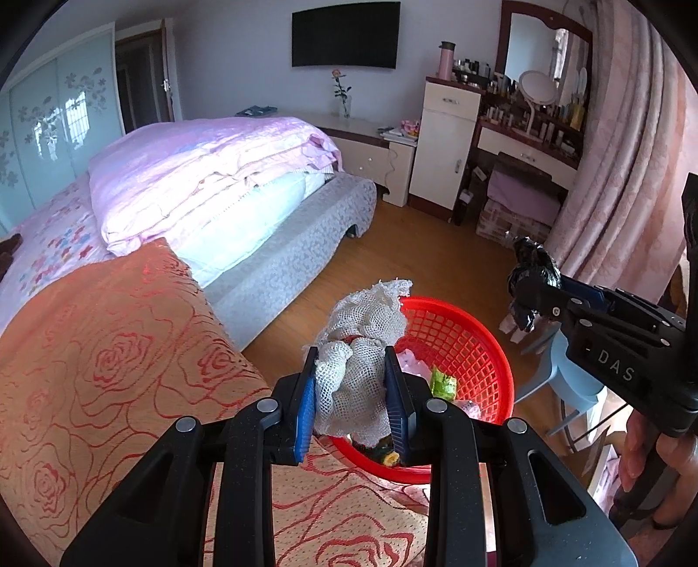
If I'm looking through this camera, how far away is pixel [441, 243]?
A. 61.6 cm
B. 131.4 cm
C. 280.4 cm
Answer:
B.
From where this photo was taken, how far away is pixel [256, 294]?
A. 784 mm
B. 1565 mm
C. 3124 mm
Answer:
A.
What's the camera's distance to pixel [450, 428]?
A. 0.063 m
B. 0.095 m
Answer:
A.
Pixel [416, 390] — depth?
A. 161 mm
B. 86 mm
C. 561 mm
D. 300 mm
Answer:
B.
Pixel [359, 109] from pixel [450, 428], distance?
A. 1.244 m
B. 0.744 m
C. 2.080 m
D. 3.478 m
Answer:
C.
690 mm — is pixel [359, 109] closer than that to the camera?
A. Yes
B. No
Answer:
B.
